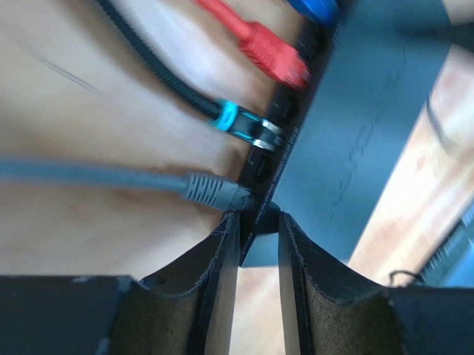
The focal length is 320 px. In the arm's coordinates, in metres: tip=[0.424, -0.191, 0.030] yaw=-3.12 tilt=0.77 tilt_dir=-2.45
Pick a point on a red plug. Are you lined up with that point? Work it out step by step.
Red plug: at (267, 51)
Where the gripper would land if it went straight down: (258, 221)
Gap right in the picture ≈ 0.008 m
Gap up in the picture ≈ 0.074 m
Picture right, in the arm's axes = (cos(yaw), sin(yaw)) = (cos(-3.12), sin(-3.12)) = (-1.000, -0.022)
Picture up, in the arm's axes = (-sin(yaw), cos(yaw)) = (0.022, -1.000)
Move = gap right · picture right + gap up · picture up = 0.008 · (-1.000, -0.022) + 0.074 · (0.022, -1.000) = (-0.006, -0.074) m
New position = tip + move = (0.424, -0.191) + (-0.006, -0.074) = (0.418, -0.265) m
Distance to move = √((-0.006)² + (-0.074)²) = 0.074 m
Lined up (within 0.02 m)? 0.074 ≥ 0.02, so no
